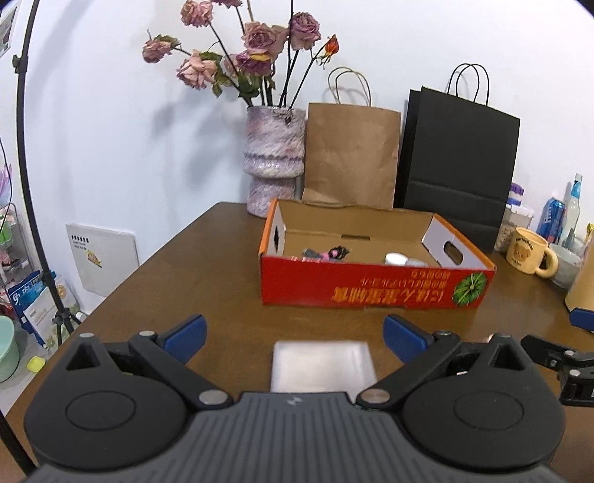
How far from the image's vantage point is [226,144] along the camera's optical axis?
662 mm

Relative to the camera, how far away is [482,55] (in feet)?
1.458

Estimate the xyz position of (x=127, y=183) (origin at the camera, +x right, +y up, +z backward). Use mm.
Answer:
(-535, 207, -753)

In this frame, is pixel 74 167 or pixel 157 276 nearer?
pixel 157 276

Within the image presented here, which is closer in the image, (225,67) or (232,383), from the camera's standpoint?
(232,383)

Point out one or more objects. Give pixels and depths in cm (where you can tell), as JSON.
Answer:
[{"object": "coiled cable", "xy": [339, 252]}, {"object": "red cardboard box", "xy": [371, 290], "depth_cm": 32.8}, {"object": "brown paper bag", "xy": [351, 152], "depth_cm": 56.3}, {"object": "frosted square lid", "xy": [322, 365], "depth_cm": 21.0}, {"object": "black paper bag", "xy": [458, 167], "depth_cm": 48.9}]

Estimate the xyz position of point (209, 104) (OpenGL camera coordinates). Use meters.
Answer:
(-0.220, 0.369, -0.621)

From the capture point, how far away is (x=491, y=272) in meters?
0.319

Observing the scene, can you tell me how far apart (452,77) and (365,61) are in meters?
0.219

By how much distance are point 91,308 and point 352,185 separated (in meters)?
1.298

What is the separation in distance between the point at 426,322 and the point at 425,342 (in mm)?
264

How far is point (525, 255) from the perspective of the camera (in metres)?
0.458

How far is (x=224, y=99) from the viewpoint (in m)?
0.610

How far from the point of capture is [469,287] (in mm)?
331

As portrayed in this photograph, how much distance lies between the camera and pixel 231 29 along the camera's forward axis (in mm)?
519

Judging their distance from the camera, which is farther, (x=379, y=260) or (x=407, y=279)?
(x=379, y=260)

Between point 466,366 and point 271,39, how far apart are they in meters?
0.486

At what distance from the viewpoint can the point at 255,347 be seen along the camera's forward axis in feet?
0.906
